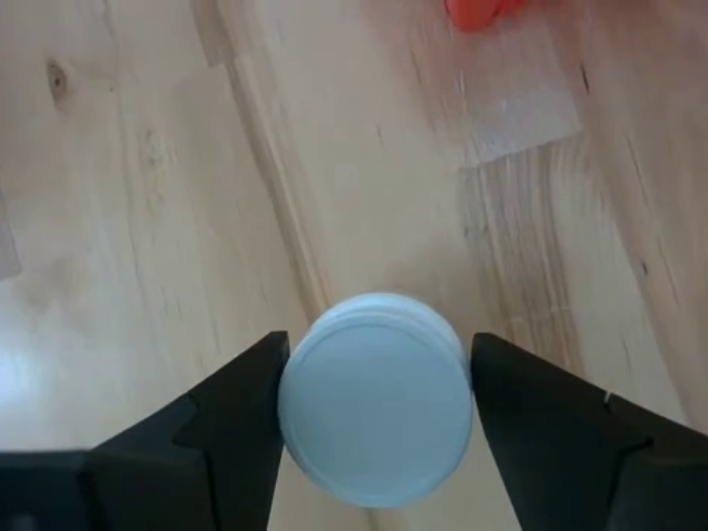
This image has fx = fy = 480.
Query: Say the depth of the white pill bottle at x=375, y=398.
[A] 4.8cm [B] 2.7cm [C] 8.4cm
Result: C
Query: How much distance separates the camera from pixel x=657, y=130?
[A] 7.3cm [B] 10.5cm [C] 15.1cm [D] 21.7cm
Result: C
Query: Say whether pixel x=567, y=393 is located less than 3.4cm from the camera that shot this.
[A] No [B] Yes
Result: A
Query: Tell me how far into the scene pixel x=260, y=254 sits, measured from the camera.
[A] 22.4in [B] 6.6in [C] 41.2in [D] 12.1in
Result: B
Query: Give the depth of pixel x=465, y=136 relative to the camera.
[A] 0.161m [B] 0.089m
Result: A
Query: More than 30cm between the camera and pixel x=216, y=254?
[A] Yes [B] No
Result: B
